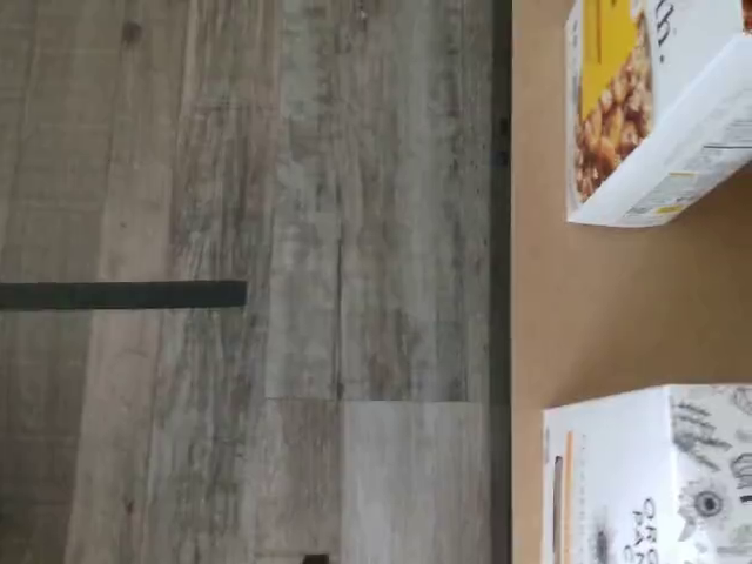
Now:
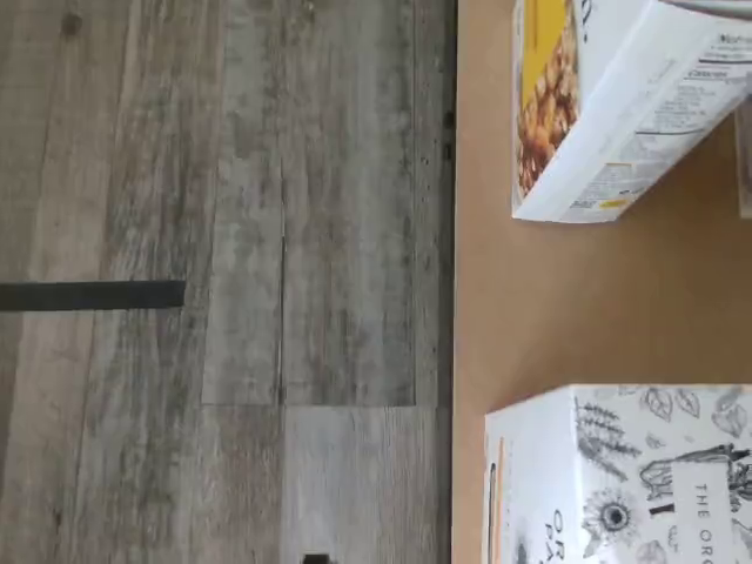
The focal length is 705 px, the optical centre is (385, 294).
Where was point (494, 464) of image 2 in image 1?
[559, 457]
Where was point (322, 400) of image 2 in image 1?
[379, 396]
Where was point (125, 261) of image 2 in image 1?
[189, 262]
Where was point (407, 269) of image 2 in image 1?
[458, 270]
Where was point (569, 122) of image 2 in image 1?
[640, 136]
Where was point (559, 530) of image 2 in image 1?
[651, 516]
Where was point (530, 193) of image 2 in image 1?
[590, 199]
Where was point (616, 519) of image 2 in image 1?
[709, 506]
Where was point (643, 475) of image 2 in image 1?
[734, 466]
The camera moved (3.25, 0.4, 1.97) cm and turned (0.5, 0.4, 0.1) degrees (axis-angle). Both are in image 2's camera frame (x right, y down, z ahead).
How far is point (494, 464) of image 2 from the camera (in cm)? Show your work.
Same point in image 1: (559, 457)
Lens distortion: small
With the camera's turn undone = (559, 457) rotated by (-0.5, -0.4, -0.1) degrees = (554, 463)
Shift in x = 554 - 494 = 60 px
Pixels from centre = 554 - 385 = 169 px
Depth = (focal length × move right - pixels from centre × move ahead) / shift = (705 × 3.25 - 169 × 1.97) / 60 = (2291.25 - 332.93) / 60 = 1958.32 / 60 = 32.6 cm
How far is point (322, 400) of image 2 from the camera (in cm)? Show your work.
Same point in image 1: (379, 396)
Lens distortion: small
With the camera's turn undone = (379, 396) rotated by (-0.5, -0.4, -0.1) degrees = (374, 402)
Shift in x = 374 - 322 = 52 px
Pixels from centre = 374 - 385 = -11 px
Depth = (focal length × move right - pixels from centre × move ahead) / shift = (705 × 3.25 - (-11) × 1.97) / 52 = (2291.25 - (-21.67)) / 52 = 2312.92 / 52 = 44.5 cm
